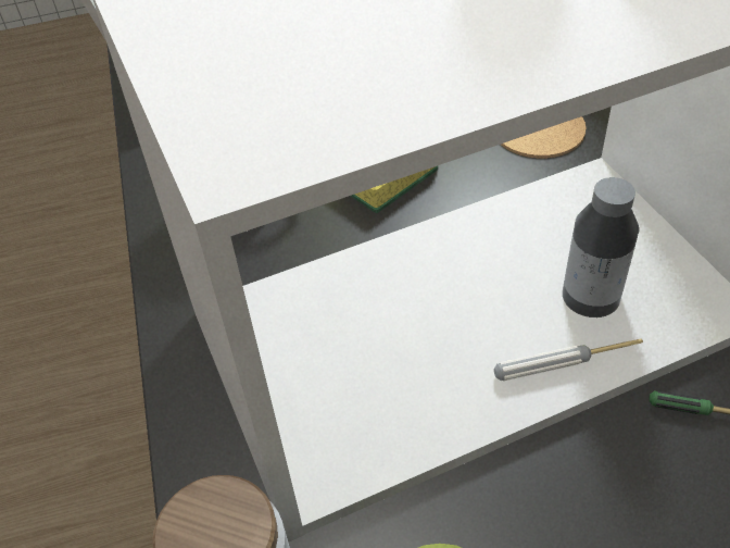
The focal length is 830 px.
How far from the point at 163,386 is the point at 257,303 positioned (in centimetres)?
10.5

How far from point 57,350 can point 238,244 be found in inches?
49.47

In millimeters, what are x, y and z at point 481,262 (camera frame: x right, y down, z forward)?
(104, -10, 735)

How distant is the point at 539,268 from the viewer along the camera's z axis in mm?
727

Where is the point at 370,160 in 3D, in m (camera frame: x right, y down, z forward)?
(0.003, -0.052, 0.374)

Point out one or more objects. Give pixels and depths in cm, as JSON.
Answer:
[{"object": "bottle", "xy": [601, 250], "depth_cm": 62.9}, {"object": "screwdriver", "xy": [696, 406], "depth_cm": 62.7}]

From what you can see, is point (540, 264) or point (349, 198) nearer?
point (540, 264)

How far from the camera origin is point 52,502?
1.627 m

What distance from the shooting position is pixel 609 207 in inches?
23.93

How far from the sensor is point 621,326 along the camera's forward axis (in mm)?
679

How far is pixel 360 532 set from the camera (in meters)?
0.586

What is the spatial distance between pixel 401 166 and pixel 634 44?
148 millimetres

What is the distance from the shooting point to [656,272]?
716 millimetres

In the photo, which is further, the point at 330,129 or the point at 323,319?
the point at 323,319

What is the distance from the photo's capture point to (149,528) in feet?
5.177

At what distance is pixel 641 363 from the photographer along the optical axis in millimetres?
653

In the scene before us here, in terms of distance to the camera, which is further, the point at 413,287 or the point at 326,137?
the point at 413,287

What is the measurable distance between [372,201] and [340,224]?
3.8 cm
